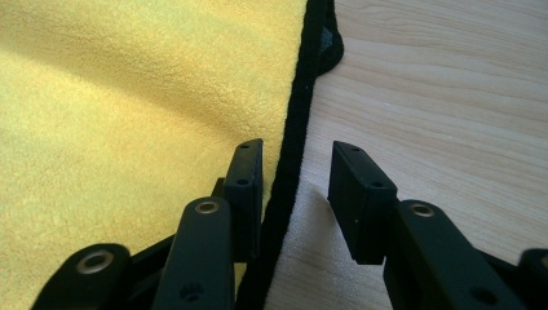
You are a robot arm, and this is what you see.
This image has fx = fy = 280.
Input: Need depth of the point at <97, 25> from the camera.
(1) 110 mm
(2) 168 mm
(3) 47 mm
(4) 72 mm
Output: (1)
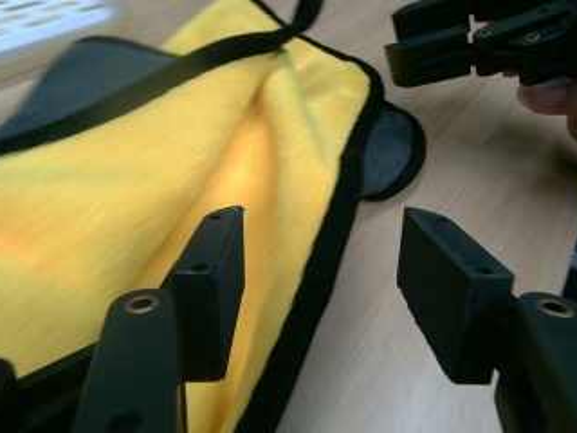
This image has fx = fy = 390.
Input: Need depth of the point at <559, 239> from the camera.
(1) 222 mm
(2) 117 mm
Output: (1)
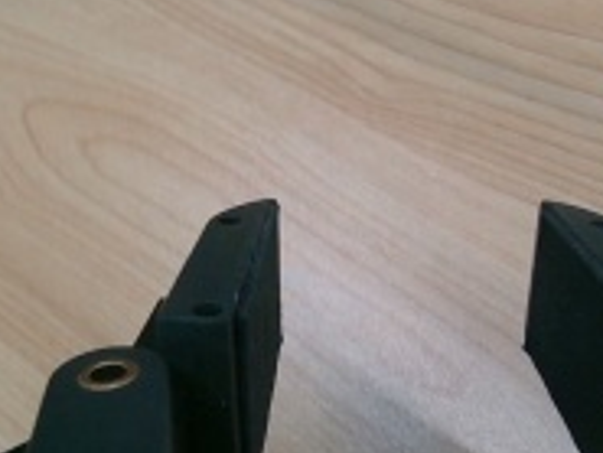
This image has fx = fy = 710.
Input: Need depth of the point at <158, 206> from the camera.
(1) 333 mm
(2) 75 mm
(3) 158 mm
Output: (3)
